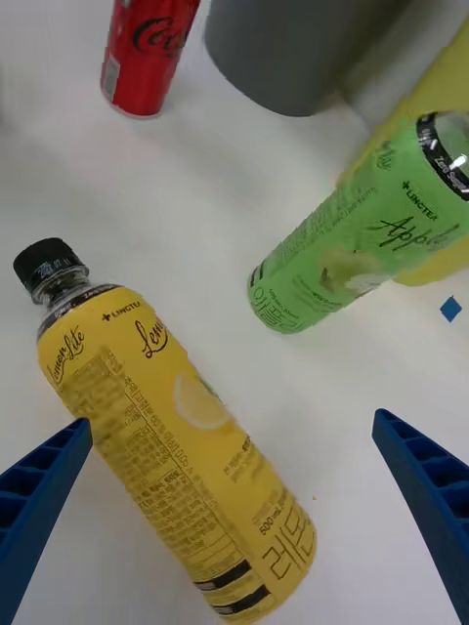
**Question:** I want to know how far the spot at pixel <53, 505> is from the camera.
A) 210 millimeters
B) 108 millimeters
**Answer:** B) 108 millimeters

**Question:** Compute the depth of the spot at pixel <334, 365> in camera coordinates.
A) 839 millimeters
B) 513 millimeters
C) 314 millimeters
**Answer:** C) 314 millimeters

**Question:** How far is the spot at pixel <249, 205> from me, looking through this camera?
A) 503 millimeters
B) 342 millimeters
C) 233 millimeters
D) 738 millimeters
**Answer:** B) 342 millimeters

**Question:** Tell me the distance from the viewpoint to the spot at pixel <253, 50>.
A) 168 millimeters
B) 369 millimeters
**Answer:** B) 369 millimeters

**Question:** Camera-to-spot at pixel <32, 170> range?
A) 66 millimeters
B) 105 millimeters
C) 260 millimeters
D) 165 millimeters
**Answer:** C) 260 millimeters

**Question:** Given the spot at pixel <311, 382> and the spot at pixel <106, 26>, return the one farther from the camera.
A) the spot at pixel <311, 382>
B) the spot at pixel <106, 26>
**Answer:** B) the spot at pixel <106, 26>

